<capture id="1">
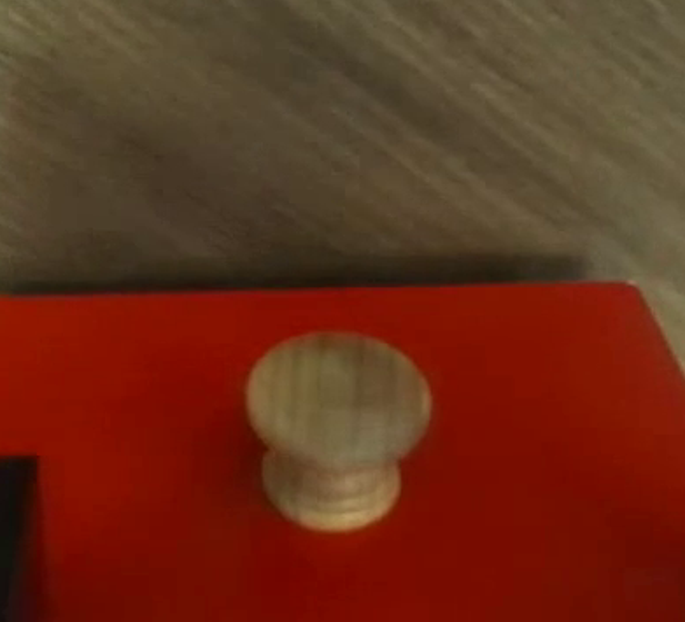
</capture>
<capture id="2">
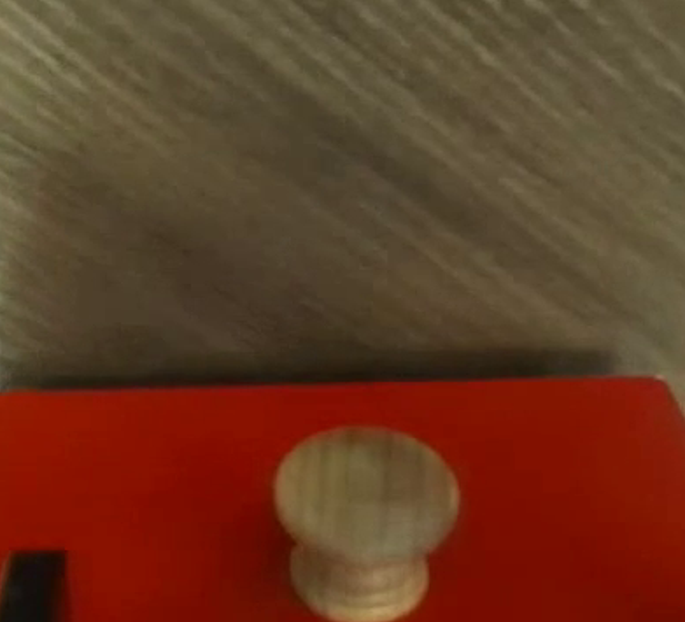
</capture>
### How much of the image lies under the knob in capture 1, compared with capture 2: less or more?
more

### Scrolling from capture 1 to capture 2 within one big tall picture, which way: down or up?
up

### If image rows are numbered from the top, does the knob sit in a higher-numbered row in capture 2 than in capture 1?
yes

